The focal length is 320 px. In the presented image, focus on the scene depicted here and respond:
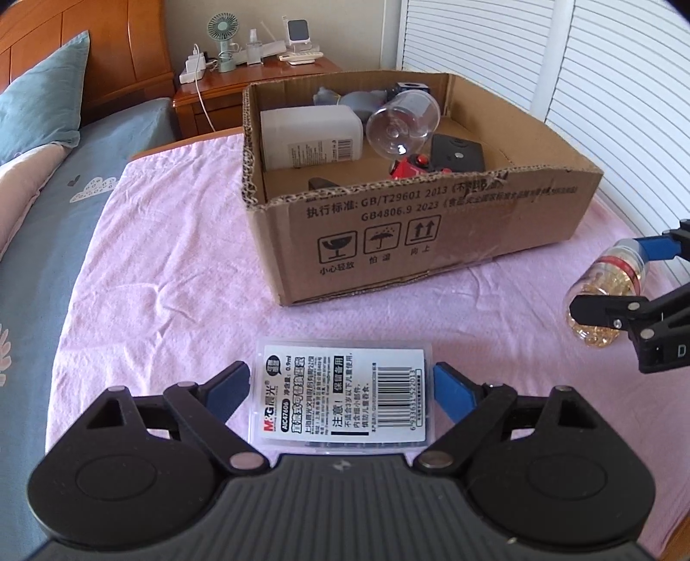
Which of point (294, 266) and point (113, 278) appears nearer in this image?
point (294, 266)

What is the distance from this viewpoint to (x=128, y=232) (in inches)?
9.54

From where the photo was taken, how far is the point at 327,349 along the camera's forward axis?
146 mm

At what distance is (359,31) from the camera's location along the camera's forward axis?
0.953m

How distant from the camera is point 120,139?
56.8 cm

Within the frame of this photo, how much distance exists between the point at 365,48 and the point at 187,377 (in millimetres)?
1335

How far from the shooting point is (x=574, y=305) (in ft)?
0.495

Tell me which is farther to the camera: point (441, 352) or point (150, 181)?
point (150, 181)

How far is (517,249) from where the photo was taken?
0.213 m

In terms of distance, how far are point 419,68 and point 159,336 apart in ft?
3.941

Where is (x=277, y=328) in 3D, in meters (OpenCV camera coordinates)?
(-0.037, 0.023, 0.186)

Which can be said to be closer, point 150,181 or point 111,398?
point 111,398

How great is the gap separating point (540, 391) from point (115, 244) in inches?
13.50

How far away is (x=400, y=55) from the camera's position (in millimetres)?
1018

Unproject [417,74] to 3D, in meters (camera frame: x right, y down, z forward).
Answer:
(0.093, -0.259, 0.317)

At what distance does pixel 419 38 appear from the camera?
33.98 inches

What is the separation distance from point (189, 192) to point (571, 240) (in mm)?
359
